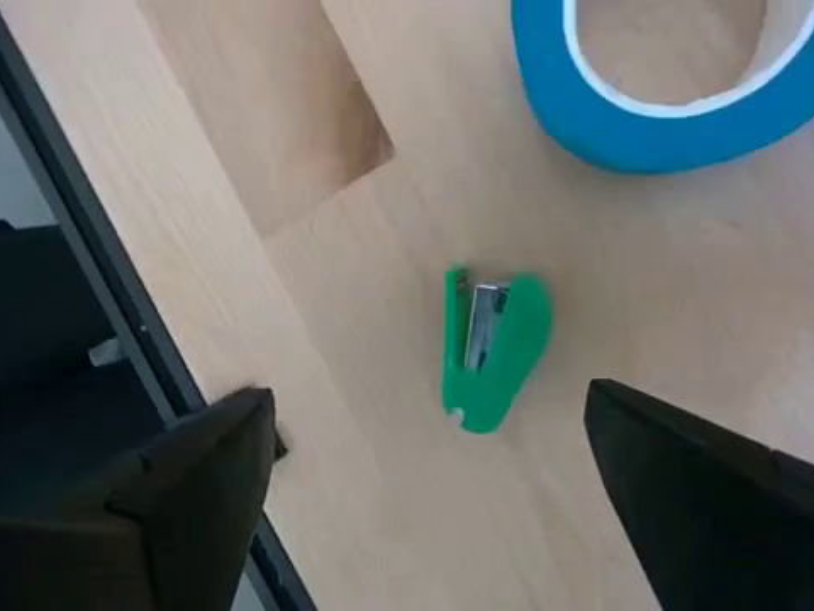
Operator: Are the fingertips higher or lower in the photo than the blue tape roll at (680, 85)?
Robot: Lower.
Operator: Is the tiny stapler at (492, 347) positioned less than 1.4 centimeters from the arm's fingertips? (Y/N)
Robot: N.
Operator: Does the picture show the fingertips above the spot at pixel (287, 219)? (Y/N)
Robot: N.
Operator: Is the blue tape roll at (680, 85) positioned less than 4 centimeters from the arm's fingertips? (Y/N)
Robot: N.
